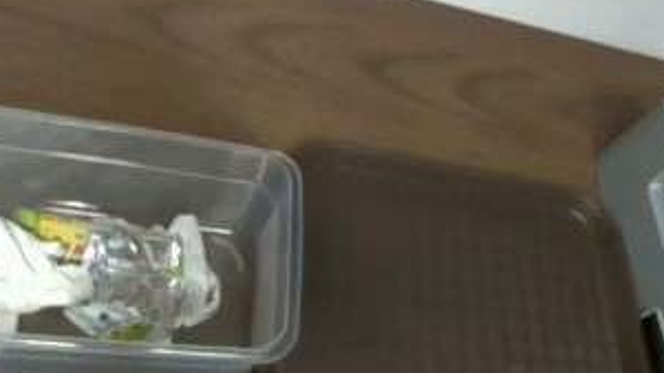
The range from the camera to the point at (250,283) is 0.49 metres.
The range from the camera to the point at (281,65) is 0.61 metres.
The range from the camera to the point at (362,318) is 0.51 metres.
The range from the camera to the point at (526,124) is 0.66 metres.
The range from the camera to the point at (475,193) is 0.59 metres.
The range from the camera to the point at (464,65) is 0.67 metres.
